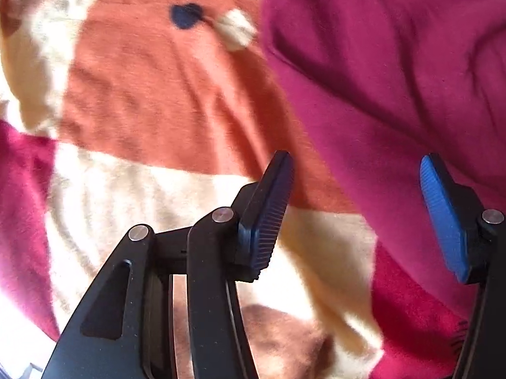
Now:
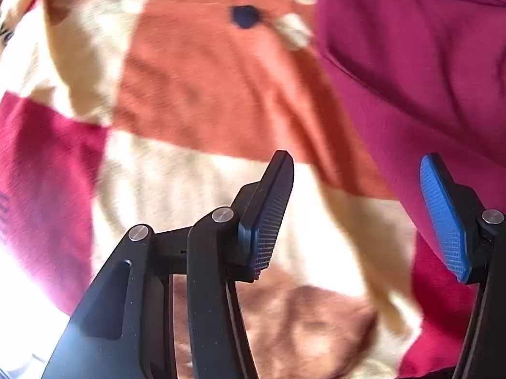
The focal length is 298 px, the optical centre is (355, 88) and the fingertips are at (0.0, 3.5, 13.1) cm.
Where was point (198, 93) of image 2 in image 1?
[138, 101]
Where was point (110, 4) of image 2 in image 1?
[58, 11]
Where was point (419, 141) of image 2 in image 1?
[379, 144]
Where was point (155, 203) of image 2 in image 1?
[100, 218]
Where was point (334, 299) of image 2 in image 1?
[285, 320]
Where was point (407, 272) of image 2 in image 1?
[365, 291]
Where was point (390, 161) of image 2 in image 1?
[349, 167]
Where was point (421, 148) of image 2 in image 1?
[382, 152]
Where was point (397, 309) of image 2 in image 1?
[355, 330]
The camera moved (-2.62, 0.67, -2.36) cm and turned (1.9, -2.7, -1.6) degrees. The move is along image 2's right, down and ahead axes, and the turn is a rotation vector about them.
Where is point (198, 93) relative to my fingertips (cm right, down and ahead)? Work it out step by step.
Match in image 1: (138, 101)
Lens distortion: too large to triangulate
Depth by eye ~ 18.8 cm
Right of the camera ~ -11.0 cm
Down from the camera ~ 0.4 cm
Offset = (right, down, depth) - fingertips = (-11.0, 0.4, 18.8) - (0.0, 3.5, 13.1) = (-11.0, -3.1, 5.7) cm
Between the fingers? no
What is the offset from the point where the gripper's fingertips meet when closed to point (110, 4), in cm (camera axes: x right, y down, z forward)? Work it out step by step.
Match in image 1: (58, 11)
Lens distortion: too large to triangulate
Depth by eye ~ 17.7 cm
Right of the camera ~ -20.4 cm
Down from the camera ~ -7.1 cm
Offset = (right, down, depth) - fingertips = (-20.4, -7.1, 17.7) - (0.0, 3.5, 13.1) = (-20.4, -10.6, 4.6) cm
Between the fingers? no
